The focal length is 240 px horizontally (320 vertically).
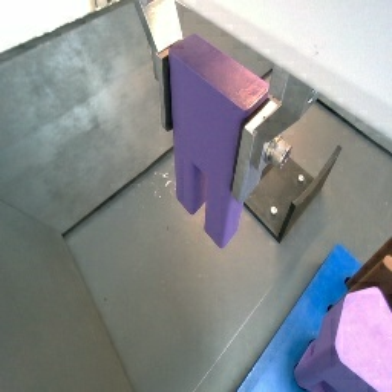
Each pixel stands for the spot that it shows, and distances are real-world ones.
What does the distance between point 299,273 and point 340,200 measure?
0.137 metres

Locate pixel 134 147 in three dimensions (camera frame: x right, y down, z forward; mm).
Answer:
(-99, -65, 415)

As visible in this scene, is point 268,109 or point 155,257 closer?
point 268,109

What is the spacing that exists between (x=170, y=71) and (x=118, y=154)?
0.287m

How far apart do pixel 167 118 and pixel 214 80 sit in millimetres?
49

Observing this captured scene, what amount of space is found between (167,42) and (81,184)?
0.975 ft

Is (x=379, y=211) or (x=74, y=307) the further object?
(x=379, y=211)

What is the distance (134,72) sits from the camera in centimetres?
41.4

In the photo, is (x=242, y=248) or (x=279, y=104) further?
(x=242, y=248)

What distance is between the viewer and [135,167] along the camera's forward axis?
0.417m

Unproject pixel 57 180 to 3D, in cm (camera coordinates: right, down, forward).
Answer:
(-20.5, -2.0, 36.5)

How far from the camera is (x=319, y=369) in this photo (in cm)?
18.6

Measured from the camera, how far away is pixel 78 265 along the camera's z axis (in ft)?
1.160

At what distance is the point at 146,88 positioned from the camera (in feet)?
1.391

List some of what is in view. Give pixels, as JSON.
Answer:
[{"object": "fixture", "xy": [299, 191]}]

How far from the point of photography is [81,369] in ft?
0.824

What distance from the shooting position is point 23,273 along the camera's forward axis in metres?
0.280

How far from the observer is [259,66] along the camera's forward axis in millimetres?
553
